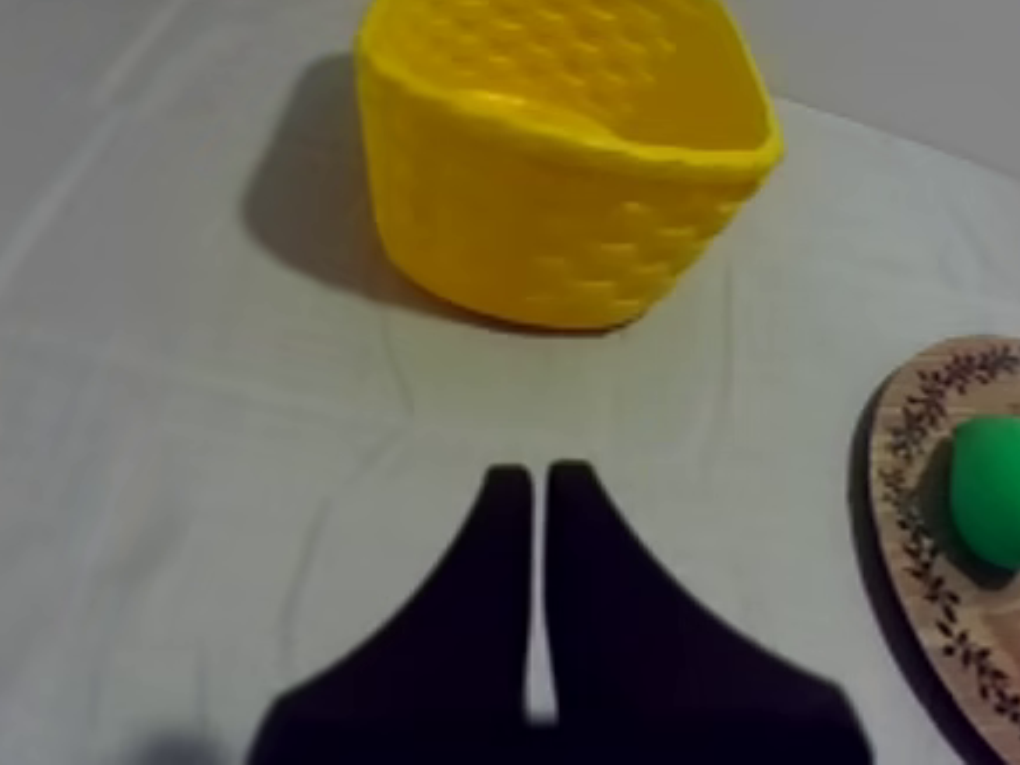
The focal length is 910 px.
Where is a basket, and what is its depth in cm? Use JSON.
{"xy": [571, 141], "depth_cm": 33.0}
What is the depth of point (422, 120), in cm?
33.6
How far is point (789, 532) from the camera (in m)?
0.362
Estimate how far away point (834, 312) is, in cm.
49.8
